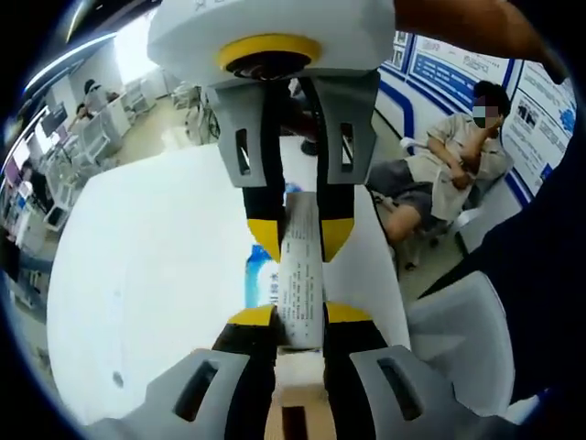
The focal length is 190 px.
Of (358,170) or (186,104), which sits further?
(186,104)

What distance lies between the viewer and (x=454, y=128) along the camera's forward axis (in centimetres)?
71.6

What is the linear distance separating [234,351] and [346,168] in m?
0.105

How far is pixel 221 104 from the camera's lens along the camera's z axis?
0.084 meters

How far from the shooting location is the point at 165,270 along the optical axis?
0.312 meters

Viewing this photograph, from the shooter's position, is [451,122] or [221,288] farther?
[451,122]

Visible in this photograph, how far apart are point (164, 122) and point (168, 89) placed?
155.3 centimetres

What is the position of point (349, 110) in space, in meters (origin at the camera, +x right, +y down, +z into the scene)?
(0.024, -0.054, 0.083)

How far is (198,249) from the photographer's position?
344 mm

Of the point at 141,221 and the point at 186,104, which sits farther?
the point at 186,104

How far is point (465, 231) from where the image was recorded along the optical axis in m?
1.187

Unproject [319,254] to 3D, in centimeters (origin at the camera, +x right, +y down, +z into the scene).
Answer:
(1.3, 2.5, 13.3)

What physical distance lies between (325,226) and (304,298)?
4.7 cm

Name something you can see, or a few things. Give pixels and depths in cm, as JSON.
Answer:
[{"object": "tissue pack", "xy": [302, 275], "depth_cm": 12.4}]

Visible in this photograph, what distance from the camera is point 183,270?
1.039 feet

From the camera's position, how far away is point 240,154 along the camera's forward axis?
10.3 cm

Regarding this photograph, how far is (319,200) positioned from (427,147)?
1.135 meters

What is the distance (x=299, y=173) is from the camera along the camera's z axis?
1.545 feet
